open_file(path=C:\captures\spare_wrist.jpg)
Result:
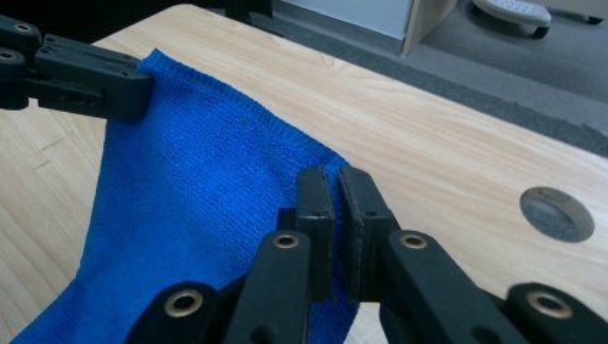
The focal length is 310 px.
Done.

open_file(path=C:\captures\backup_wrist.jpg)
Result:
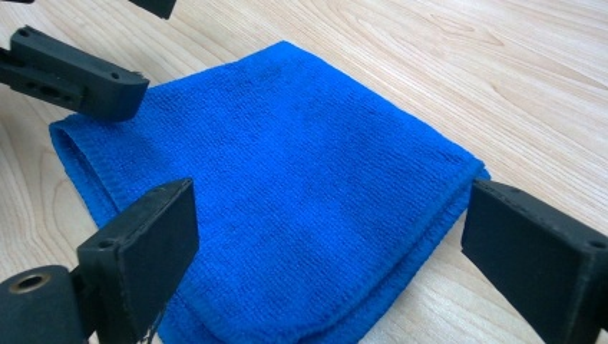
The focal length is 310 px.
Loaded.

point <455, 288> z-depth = 5 in
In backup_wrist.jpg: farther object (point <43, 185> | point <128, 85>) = point <43, 185>
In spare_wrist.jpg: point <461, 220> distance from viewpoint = 9 in
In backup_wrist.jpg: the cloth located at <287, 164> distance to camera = 6 in
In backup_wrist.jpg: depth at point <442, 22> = 10 in
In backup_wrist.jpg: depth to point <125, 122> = 6 in
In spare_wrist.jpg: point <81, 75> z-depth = 5 in
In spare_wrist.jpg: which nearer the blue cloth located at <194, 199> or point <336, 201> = point <336, 201>
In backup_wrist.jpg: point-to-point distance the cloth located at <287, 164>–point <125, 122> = 3 in
